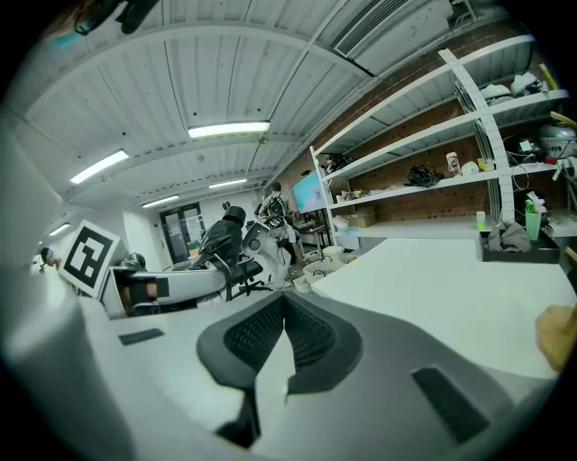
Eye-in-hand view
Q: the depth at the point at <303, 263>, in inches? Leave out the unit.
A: 91.6
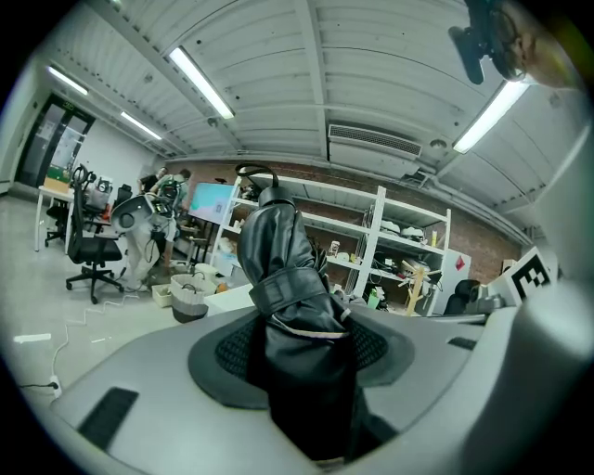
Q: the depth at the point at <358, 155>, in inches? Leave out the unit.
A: 71.0
